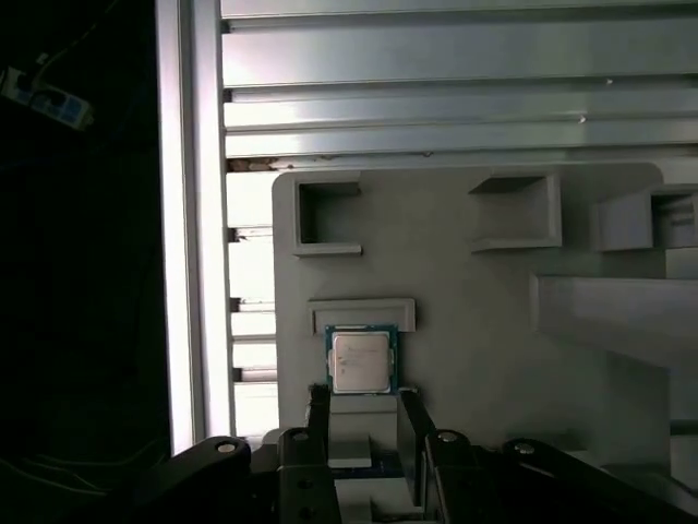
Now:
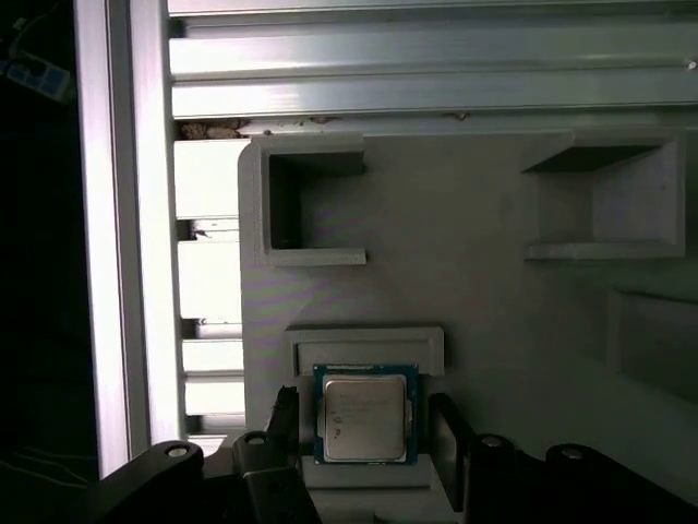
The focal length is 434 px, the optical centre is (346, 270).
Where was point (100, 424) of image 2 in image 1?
[171, 374]
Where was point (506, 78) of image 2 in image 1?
[457, 128]
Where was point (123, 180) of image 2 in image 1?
[190, 200]
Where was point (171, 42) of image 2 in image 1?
[225, 105]
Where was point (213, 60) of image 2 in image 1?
[253, 117]
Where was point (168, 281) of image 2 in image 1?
[221, 271]
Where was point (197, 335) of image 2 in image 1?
[240, 310]
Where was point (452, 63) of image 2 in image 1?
[419, 119]
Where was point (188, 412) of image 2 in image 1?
[234, 366]
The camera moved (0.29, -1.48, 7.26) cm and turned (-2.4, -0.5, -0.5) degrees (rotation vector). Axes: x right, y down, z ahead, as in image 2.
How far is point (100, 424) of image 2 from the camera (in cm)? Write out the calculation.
Same point in image 1: (171, 374)
Lens distortion: small
Corrected for the turn = (171, 374) rotated by (2.4, 0.5, 0.5) degrees = (176, 353)
Shift in x = 176 − 100 = 76 px
Pixels from centre = 176 − 346 = -170 px
Depth = (focal length × move right − pixels from centre × move ahead) / shift = (434 × 0.29 − (-170) × 7.26) / 76 = (125.86 − (-1234.2)) / 76 = 1360.06 / 76 = 17.9 cm
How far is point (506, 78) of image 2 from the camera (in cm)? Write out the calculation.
Same point in image 1: (457, 128)
Lens distortion: small
Corrected for the turn = (457, 128) rotated by (2.4, 0.5, 0.5) degrees = (464, 108)
Shift in x = 464 − 506 = -42 px
Pixels from centre = 464 − 346 = 118 px
Depth = (focal length × move right − pixels from centre × move ahead) / shift = (434 × 0.29 − 118 × 7.26) / (-42) = (125.86 − 856.68) / (-42) = -730.82 / (-42) = 17.4 cm
